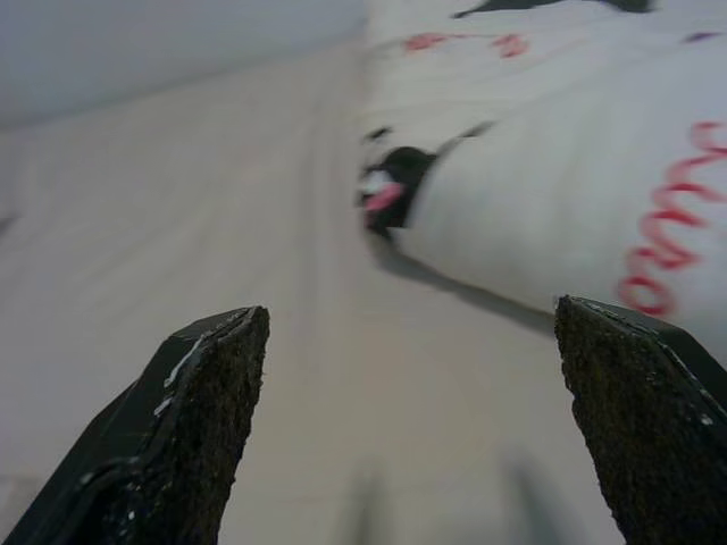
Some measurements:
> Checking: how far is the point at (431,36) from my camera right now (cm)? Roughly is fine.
51
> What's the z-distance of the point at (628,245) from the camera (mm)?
207
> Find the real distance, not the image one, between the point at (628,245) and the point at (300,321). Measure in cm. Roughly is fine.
22
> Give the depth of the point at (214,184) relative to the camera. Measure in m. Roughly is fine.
0.55
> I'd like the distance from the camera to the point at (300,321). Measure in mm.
346
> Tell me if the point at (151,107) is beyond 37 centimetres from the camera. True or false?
True.
